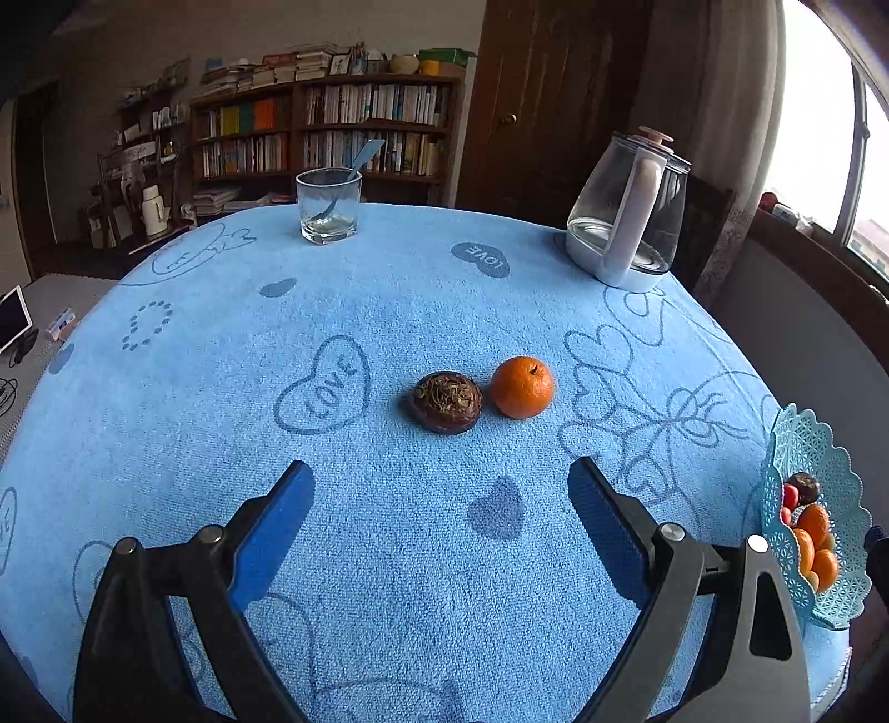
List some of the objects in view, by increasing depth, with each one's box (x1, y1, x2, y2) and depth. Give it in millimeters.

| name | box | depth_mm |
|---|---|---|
| brown shiitake mushroom | [408, 371, 483, 434] | 189 |
| blue spoon | [309, 139, 384, 222] | 277 |
| glass electric kettle | [566, 127, 691, 293] | 286 |
| clear drinking glass | [296, 167, 362, 245] | 330 |
| wooden bookshelf | [191, 74, 462, 205] | 1595 |

